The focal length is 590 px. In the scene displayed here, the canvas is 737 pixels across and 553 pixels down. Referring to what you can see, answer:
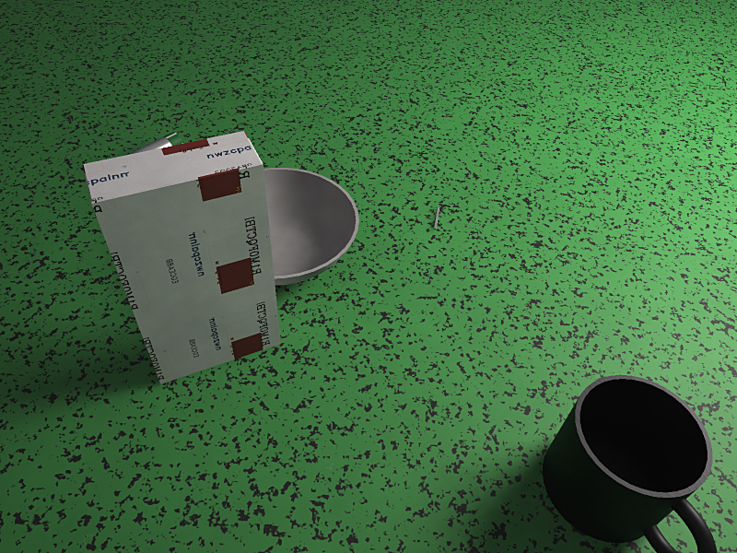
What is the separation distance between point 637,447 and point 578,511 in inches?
3.15

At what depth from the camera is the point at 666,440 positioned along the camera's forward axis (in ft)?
1.311

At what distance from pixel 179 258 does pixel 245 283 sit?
56 mm

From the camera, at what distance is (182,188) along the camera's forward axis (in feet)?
1.109

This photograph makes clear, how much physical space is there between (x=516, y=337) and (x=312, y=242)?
20.8 centimetres

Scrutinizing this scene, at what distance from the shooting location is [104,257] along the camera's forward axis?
0.540m

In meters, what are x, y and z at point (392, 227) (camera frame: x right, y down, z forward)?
(0.025, -0.050, 0.589)

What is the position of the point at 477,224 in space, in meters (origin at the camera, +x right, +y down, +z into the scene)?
(0.112, -0.053, 0.599)

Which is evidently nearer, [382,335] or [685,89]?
[382,335]

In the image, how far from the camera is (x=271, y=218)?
579 millimetres

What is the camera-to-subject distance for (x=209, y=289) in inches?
15.93

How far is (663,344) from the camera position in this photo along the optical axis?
1.660 ft

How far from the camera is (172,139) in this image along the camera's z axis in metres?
0.637

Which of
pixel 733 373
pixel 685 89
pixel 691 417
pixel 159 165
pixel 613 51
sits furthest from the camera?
pixel 613 51

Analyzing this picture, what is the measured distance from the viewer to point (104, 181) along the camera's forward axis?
33.1 centimetres

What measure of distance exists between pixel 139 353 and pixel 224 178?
0.200 meters

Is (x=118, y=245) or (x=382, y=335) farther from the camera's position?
(x=382, y=335)

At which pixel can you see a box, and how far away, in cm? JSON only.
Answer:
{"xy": [191, 249], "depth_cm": 37.2}
